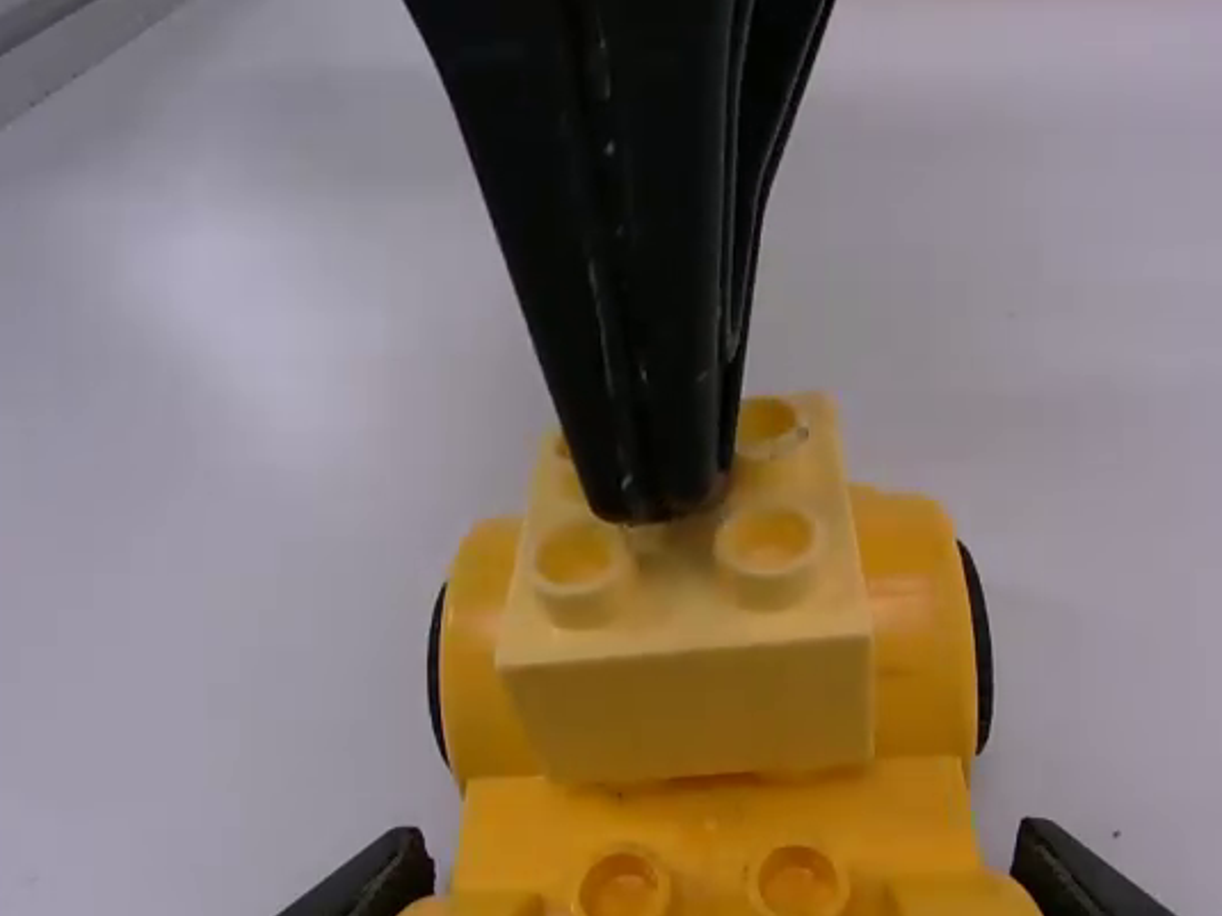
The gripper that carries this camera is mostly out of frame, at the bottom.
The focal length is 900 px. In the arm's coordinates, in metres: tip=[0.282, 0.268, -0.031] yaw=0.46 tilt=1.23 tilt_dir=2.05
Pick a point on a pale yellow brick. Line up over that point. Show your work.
Pale yellow brick: at (693, 697)
Where the gripper would land: (724, 875)
Offset right in the picture ≈ -0.001 m
Offset up in the picture ≈ 0.006 m
Picture right, in the arm's axes = (cos(yaw), sin(yaw)) = (cos(0.46), sin(0.46)) = (0.896, 0.444)
Picture up, in the arm's axes = (-sin(yaw), cos(yaw)) = (-0.444, 0.896)
Move = offset right × picture right + offset up × picture up = -0.001 × (0.896, 0.444) + 0.006 × (-0.444, 0.896) = (-0.004, 0.005) m
Target = tip + move = (0.282, 0.268) + (-0.004, 0.005) = (0.278, 0.273) m
Length of the move = √((-0.004)² + 0.005²) = 0.006 m
Lined up before the move (within 0.02 m)? 0.006 < 0.02, so yes
